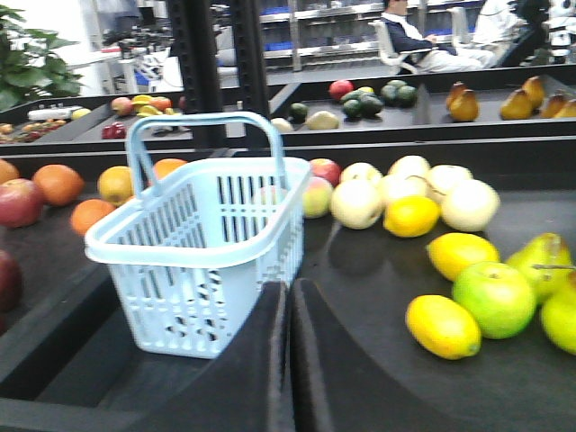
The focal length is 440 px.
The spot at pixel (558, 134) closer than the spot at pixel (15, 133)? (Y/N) Y.
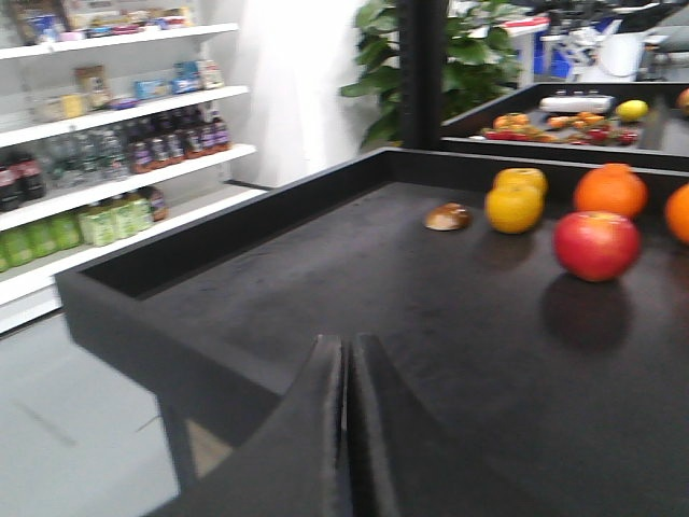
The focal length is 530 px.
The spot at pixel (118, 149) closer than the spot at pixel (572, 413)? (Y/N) N.
